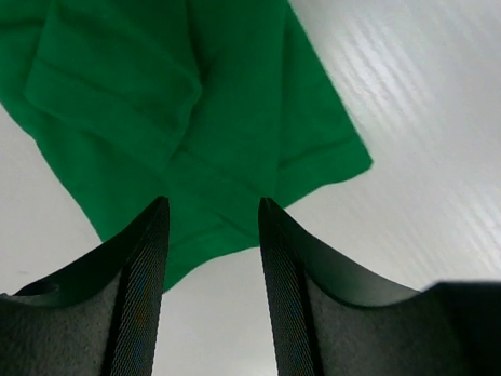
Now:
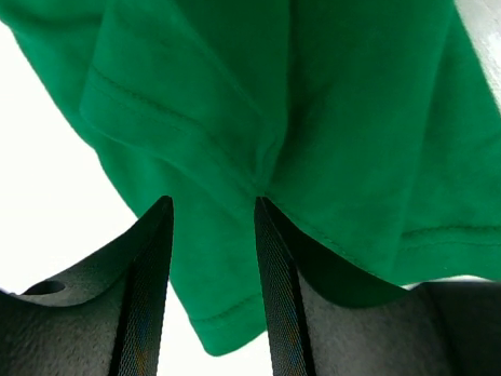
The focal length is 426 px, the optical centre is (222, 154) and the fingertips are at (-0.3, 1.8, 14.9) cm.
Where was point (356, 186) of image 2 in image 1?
[244, 128]
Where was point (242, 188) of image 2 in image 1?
[165, 144]
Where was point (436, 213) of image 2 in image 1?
[298, 143]
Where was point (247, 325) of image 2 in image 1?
[174, 268]
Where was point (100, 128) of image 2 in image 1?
[45, 105]
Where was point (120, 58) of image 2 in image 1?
[62, 48]
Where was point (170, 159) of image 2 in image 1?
[101, 132]
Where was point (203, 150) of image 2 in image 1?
[130, 119]
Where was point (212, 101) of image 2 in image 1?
[136, 79]
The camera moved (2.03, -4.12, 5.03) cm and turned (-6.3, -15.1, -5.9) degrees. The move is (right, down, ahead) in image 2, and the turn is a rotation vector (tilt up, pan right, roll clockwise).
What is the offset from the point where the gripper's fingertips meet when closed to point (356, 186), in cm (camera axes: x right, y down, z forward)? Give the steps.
In image 1: (244, 128)
Lens distortion: small
Without the rotation = (244, 128) rotated by (6.3, 15.1, 5.9) degrees = (367, 86)
Shift in y = 86 - 186 = -100 px
Pixels from centre = 86 - 154 = -68 px
Depth = (focal length * move down - pixels from centre * move ahead) / shift = (426 * (-4.12) - (-68) * 5.03) / (-100) = (-1755.12 - (-342.04)) / (-100) = -1413.08 / (-100) = 14.1 cm
Right of the camera = (x - centre x) * depth / focal length = (356 - 222) * 14.1 / 426 = 4.4 cm
Down from the camera = (y - centre y) * depth / focal length = (186 - 154) * 14.1 / 426 = 1.1 cm
Offset = (right, down, depth) - fingertips = (4.4, 1.1, 14.1) - (-0.3, 1.8, 14.9) = (4.7, -0.7, -0.8) cm
Would the fingertips close on that exact spot? maybe
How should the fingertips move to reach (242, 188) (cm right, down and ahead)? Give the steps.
In image 1: (165, 144)
Lens distortion: small
Without the rotation = (165, 144) rotated by (6.3, 15.1, 5.9) degrees = (282, 97)
Shift in y = 97 - 188 = -91 px
Pixels from centre = 97 - 154 = -57 px
Depth = (focal length * move down - pixels from centre * move ahead) / shift = (426 * (-4.12) - (-57) * 5.03) / (-91) = (-1755.12 - (-286.71)) / (-91) = -1468.41 / (-91) = 16.1 cm
Right of the camera = (x - centre x) * depth / focal length = (242 - 222) * 16.1 / 426 = 0.8 cm
Down from the camera = (y - centre y) * depth / focal length = (188 - 154) * 16.1 / 426 = 1.3 cm
Offset = (right, down, depth) - fingertips = (0.8, 1.3, 16.1) - (-0.3, 1.8, 14.9) = (1.1, -0.5, 1.2) cm
Would the fingertips close on that exact spot? maybe
